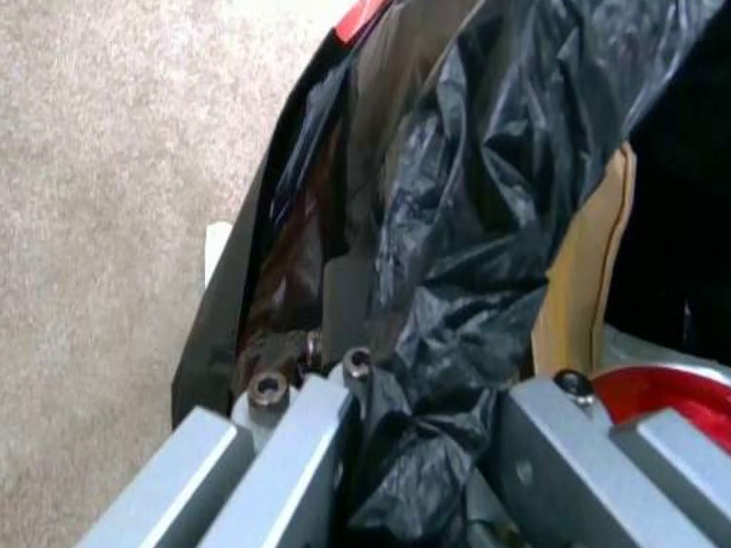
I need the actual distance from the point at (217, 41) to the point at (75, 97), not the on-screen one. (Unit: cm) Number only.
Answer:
17.2
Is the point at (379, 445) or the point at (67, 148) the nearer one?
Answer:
point at (379, 445)
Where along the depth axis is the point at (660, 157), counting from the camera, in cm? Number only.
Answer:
20.0
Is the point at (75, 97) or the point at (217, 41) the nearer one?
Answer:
point at (75, 97)
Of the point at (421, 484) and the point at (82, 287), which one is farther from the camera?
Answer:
point at (82, 287)
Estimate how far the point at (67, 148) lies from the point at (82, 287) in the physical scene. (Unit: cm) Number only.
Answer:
10.4
